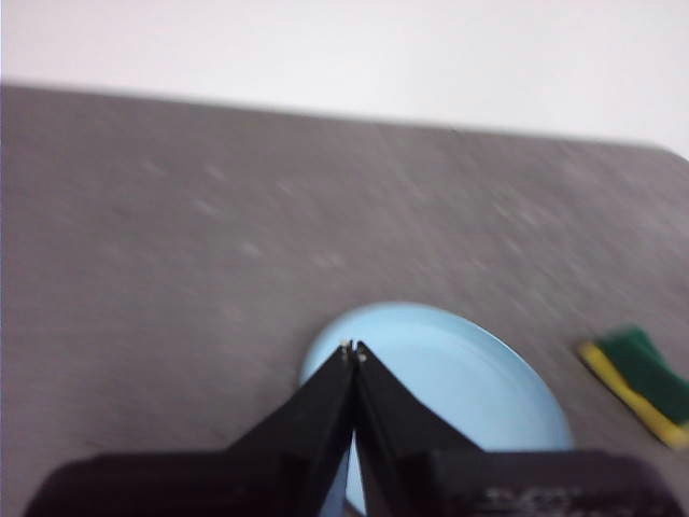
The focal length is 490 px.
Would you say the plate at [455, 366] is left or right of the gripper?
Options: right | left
right
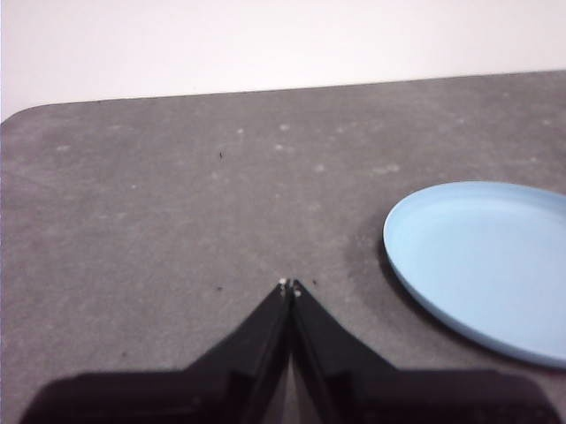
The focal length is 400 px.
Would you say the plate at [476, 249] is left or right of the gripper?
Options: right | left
right
